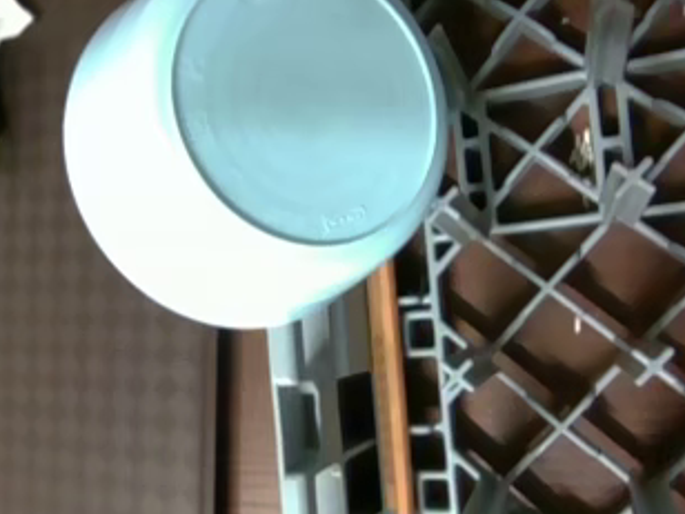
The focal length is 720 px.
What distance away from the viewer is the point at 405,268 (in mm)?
322

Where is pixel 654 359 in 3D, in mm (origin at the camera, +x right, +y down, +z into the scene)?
(109, 37, 281)

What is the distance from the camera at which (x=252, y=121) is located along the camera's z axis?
0.19 metres

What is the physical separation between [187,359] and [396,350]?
11.5 cm

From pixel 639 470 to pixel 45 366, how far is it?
29.3cm

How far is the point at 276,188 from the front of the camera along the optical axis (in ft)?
0.64

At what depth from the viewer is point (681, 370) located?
301 millimetres

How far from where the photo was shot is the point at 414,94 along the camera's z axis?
0.22 m

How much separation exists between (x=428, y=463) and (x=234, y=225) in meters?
0.17

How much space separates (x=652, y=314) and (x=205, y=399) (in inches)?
7.76

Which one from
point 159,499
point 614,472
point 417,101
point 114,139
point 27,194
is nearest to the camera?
point 114,139

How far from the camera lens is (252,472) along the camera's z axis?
348 mm

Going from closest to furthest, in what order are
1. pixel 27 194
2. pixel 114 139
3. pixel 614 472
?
pixel 114 139 < pixel 614 472 < pixel 27 194

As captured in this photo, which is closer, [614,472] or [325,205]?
[325,205]

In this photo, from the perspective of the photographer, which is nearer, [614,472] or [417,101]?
[417,101]

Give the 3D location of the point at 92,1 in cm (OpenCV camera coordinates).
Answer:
(-13.8, -14.2, 38.9)

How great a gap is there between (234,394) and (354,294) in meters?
0.10

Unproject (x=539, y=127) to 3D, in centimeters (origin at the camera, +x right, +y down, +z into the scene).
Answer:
(7.6, -5.1, 31.5)

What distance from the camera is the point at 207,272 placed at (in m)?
0.20

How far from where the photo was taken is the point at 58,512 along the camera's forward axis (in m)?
0.37

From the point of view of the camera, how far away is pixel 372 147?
210mm

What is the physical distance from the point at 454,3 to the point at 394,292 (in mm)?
126

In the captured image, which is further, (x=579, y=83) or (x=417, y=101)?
(x=579, y=83)
